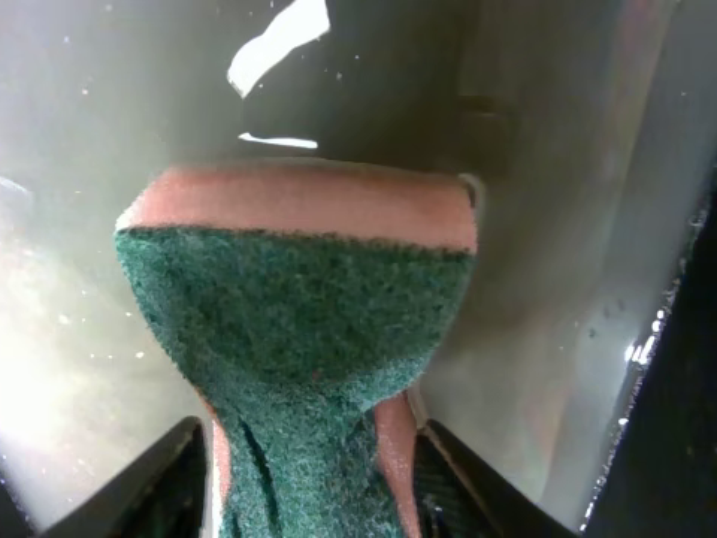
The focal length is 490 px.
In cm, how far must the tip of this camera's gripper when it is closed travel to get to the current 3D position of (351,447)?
1.3

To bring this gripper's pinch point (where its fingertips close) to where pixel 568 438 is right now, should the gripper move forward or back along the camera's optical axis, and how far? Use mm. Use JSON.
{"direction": "forward", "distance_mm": 26}

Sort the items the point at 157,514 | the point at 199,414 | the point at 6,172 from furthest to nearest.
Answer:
the point at 199,414, the point at 6,172, the point at 157,514

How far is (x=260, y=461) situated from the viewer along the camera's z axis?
8.6cm

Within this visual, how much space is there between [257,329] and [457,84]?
0.165 feet

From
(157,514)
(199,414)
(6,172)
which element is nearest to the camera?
(157,514)

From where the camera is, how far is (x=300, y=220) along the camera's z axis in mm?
69

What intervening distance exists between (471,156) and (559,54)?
0.020m

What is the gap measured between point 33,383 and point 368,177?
0.105 metres

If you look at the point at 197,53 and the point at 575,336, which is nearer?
the point at 197,53

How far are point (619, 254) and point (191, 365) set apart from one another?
3.13 inches

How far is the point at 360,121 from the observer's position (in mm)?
83

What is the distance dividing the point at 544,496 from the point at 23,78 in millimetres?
153

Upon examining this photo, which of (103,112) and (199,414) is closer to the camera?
(103,112)

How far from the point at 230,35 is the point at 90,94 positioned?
2.8 centimetres

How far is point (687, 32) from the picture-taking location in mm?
76

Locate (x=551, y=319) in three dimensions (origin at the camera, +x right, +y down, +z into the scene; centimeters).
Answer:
(3.9, 1.0, 10.3)

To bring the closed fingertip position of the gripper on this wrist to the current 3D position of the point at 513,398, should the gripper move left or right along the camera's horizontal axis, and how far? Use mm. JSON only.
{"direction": "right", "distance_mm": 45}

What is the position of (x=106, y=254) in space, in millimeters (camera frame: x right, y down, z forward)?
(-53, -3, 98)

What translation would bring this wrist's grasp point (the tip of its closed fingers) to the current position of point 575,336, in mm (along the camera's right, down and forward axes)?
(55, -20, 11)

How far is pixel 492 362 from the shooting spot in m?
0.109

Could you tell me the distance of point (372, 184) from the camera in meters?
0.078

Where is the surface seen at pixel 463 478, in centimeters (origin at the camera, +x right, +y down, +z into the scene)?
(1.5, 3.0, 7.0)

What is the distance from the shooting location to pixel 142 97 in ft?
0.266

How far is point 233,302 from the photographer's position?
7.0 cm

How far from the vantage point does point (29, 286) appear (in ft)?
0.337

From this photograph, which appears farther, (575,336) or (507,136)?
(575,336)
